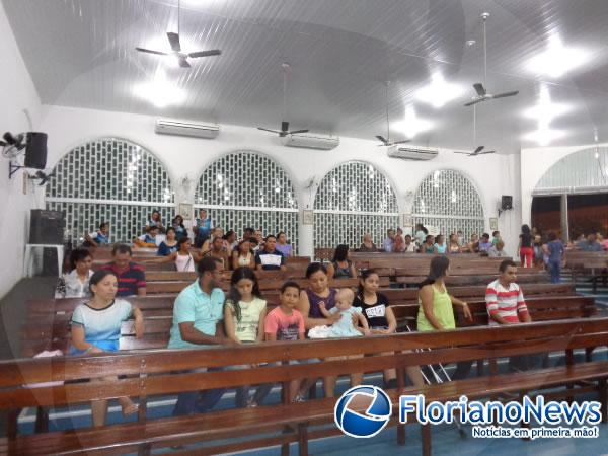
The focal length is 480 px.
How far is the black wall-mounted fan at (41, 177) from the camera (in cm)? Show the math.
Edge pixels: (28, 175), (54, 175)
Real size ~ 37.5 cm
Size in pixels = 54 - 28 = 26 px
Distance from the camera = focal length * real size / size in pixels = 480 * 37.5 / 26 = 692.3 cm
